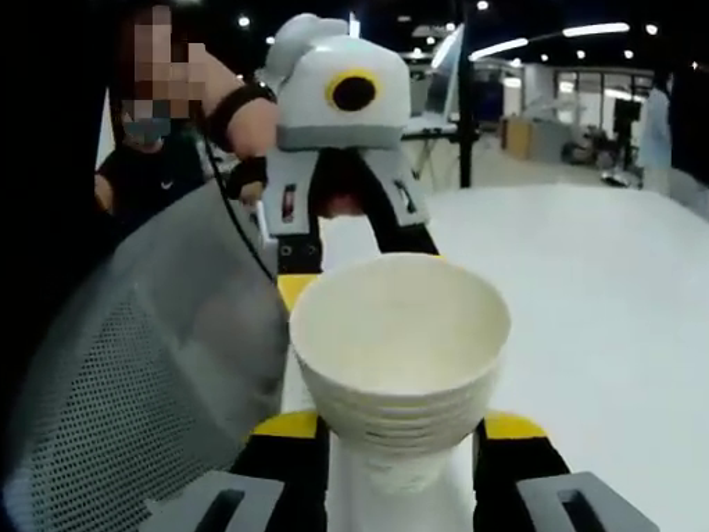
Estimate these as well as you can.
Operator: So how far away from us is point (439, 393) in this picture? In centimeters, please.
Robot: Somewhere near 5.9cm.
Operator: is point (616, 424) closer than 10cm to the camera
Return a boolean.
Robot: false
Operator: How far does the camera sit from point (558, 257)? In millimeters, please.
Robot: It's about 346mm away.
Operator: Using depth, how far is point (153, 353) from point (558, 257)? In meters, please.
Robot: About 0.481m apart.
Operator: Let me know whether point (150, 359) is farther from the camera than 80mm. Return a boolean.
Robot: true
